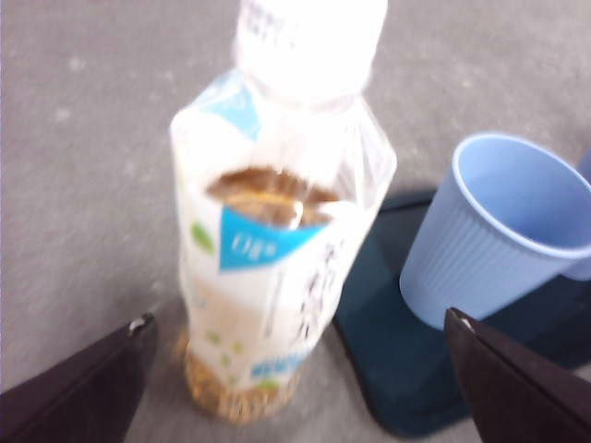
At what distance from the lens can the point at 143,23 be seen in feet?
1.50

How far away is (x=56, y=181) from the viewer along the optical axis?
306 millimetres

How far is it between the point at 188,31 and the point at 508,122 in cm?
36.8

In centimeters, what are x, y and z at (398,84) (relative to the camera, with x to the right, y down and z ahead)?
(10.9, -15.8, 48.0)

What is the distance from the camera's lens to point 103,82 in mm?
383

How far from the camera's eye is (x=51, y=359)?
9.12 inches

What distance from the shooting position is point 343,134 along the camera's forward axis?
10.2cm

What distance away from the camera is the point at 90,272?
267 millimetres

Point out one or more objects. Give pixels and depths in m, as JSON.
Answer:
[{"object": "bottle", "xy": [278, 259], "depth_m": 0.108}]

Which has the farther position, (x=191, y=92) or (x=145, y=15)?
(x=145, y=15)

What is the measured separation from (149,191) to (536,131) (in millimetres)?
413

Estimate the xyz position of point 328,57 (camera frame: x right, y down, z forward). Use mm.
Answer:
(5, -33, 85)

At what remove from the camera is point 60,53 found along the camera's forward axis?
1.306 feet

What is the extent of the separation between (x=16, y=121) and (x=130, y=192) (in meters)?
0.12

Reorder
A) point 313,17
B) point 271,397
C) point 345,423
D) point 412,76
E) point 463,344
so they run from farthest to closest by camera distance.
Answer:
point 412,76
point 345,423
point 271,397
point 463,344
point 313,17

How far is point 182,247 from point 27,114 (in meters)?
0.30

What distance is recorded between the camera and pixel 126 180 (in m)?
0.32

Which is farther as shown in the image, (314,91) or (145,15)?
(145,15)
